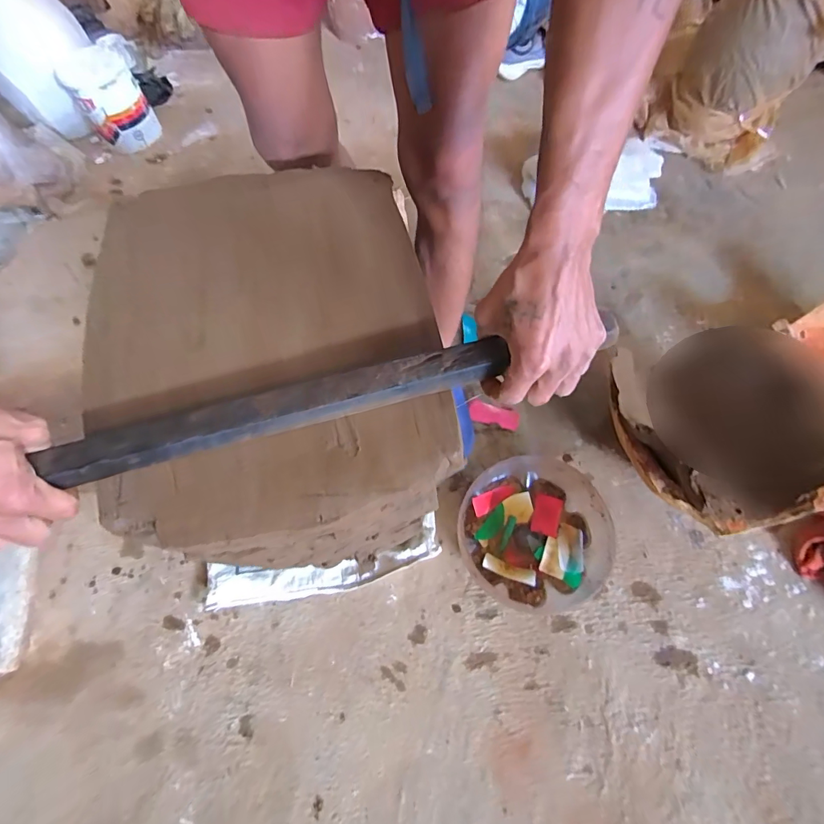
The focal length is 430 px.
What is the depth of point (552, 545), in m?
0.689
